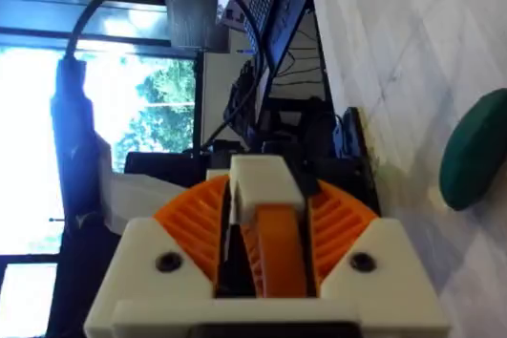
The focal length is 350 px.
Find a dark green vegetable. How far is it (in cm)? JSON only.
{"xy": [482, 144], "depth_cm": 21.8}
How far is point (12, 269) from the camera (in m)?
2.145
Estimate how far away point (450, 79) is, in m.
0.286
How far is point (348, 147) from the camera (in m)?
0.464
